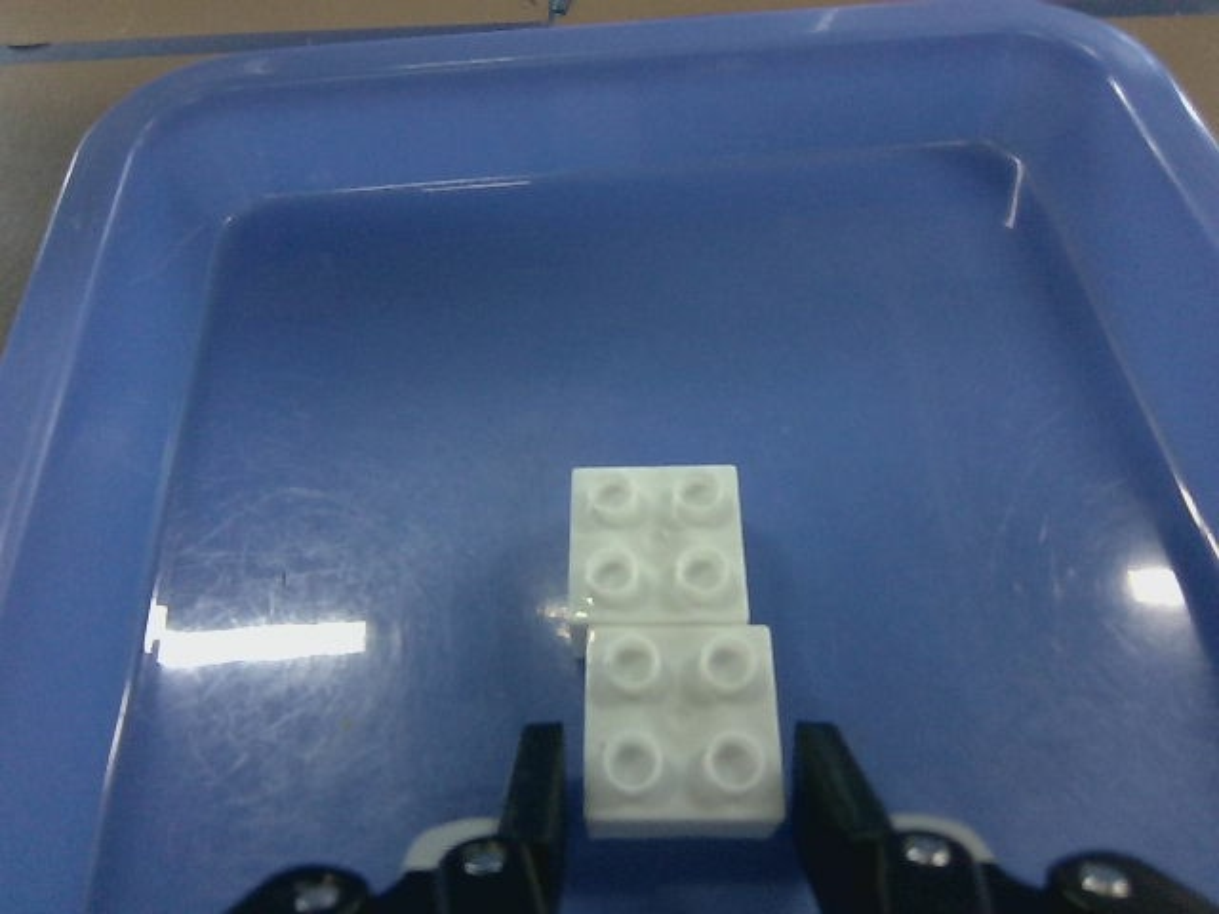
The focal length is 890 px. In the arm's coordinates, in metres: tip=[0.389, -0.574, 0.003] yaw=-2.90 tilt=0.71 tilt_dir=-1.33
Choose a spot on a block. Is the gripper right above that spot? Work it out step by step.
Block: at (682, 756)
Where the gripper would land: (678, 775)
Offset right in the picture ≈ 0.000 m
Offset up in the picture ≈ -0.002 m
Picture right, in the arm's axes = (cos(yaw), sin(yaw)) = (cos(-2.90), sin(-2.90)) = (-0.971, -0.239)
Picture up, in the arm's axes = (-sin(yaw), cos(yaw)) = (0.239, -0.971)
Move = offset right × picture right + offset up × picture up = 0.000 × (-0.971, -0.239) + (-0.002) × (0.239, -0.971) = (0.000, 0.002) m
Goal = tip + move = (0.389, -0.574) + (0.000, 0.002) = (0.389, -0.572) m
Length of the move = √(0.000² + 0.002²) = 0.002 m
Lined up (within 0.02 m)? 0.002 < 0.02, so yes
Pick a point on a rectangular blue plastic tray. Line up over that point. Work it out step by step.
Rectangular blue plastic tray: at (882, 261)
Where the gripper would land: (678, 775)
Offset right in the picture ≈ 0.058 m
Offset up in the picture ≈ 0.124 m
Picture right, in the arm's axes = (cos(yaw), sin(yaw)) = (cos(-2.90), sin(-2.90)) = (-0.971, -0.239)
Picture up, in the arm's axes = (-sin(yaw), cos(yaw)) = (0.239, -0.971)
Move = offset right × picture right + offset up × picture up = 0.058 × (-0.971, -0.239) + 0.124 × (0.239, -0.971) = (-0.027, -0.134) m
Goal = tip + move = (0.389, -0.574) + (-0.027, -0.134) = (0.362, -0.708) m
Length of the move = √((-0.027)² + (-0.134)²) = 0.137 m
Lined up before the move (within 0.02 m)? 0.137 ≥ 0.02, so no
